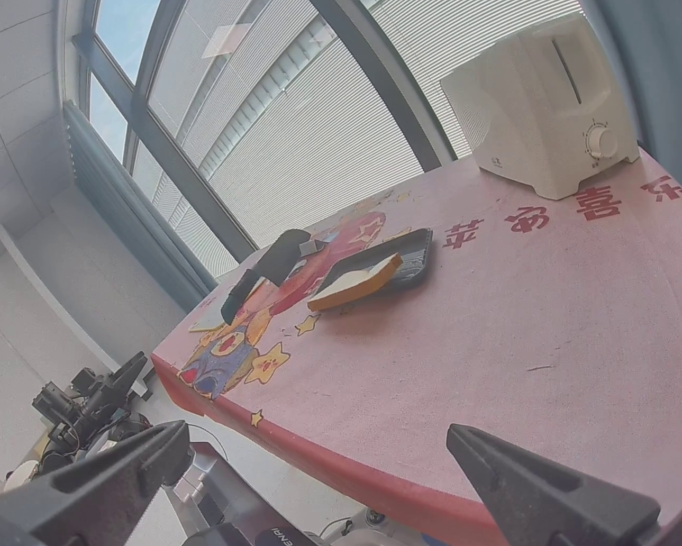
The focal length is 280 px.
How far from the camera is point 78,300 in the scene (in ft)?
8.09

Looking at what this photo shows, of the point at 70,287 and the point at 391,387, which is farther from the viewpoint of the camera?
the point at 70,287

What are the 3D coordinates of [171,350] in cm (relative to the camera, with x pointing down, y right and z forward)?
(20.4, -45.2, 63.4)

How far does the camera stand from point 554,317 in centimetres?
14.8

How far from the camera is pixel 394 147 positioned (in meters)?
0.94

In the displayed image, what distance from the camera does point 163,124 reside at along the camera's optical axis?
1486mm

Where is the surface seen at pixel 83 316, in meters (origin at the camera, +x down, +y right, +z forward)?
(0.479, -3.118, 2.486)

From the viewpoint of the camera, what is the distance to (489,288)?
0.20 m

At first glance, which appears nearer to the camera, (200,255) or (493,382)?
(493,382)

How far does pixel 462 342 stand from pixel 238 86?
136.9 centimetres

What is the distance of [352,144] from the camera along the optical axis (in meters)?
1.02

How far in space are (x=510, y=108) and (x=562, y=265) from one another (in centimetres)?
16.9

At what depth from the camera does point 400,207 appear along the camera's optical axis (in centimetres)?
50.0

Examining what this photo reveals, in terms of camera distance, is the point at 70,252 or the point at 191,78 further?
the point at 70,252

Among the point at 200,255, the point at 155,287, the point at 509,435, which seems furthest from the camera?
the point at 155,287

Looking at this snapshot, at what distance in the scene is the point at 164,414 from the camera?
227.7 cm

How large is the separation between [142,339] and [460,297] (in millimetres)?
3915

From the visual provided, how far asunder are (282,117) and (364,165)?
42.1cm

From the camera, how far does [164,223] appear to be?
2.05 meters

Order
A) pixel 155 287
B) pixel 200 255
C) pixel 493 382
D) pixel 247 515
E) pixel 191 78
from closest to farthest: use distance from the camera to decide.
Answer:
pixel 493 382, pixel 247 515, pixel 191 78, pixel 200 255, pixel 155 287

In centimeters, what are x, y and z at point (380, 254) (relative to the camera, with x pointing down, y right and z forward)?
(-2.6, 5.3, 37.0)

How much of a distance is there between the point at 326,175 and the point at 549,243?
1.09 metres

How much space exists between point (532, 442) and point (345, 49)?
1064mm
